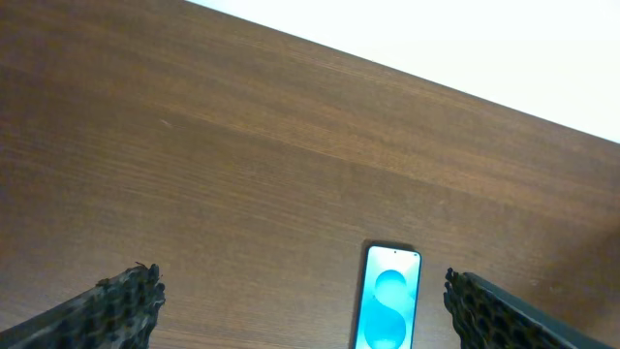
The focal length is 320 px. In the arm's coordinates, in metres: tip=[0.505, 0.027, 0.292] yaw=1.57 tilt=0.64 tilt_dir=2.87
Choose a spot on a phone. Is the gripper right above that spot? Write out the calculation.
Phone: pixel (390, 277)
Going straight down, the gripper lands at: (262, 239)
Offset right in the picture ≈ 0.166 m
Offset up in the picture ≈ -0.049 m
Picture right, in the arm's axes = (cos(yaw), sin(yaw)) = (cos(1.57), sin(1.57)) = (0.001, 1.000)
Picture up, in the arm's axes = (-sin(yaw), cos(yaw)) = (-1.000, 0.001)
Move = offset right * picture right + offset up * picture up = 0.166 * (0.001, 1.000) + (-0.049) * (-1.000, 0.001) = (0.049, 0.166) m
Target = tip + move = (0.505, 0.027) + (0.049, 0.166) = (0.554, 0.193) m
Length of the move = sqrt(0.049^2 + 0.166^2) = 0.173 m
Lined up (within 0.02 m)? 0.173 >= 0.02, so no
